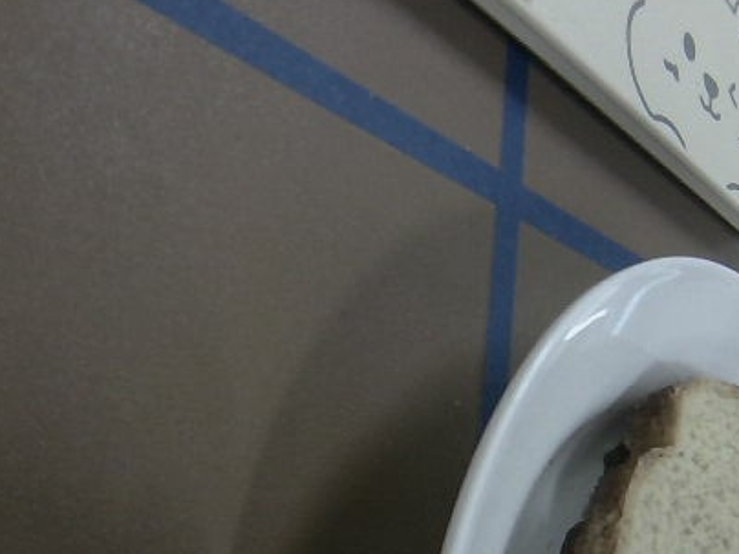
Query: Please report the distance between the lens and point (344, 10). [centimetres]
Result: 19.6 centimeters
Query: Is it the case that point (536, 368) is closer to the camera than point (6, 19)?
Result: no
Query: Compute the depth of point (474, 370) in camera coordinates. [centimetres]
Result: 20.5 centimeters
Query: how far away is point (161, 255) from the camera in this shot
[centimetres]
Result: 15.2 centimeters
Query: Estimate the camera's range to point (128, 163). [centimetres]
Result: 15.1 centimeters
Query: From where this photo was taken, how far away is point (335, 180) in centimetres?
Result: 18.4 centimeters
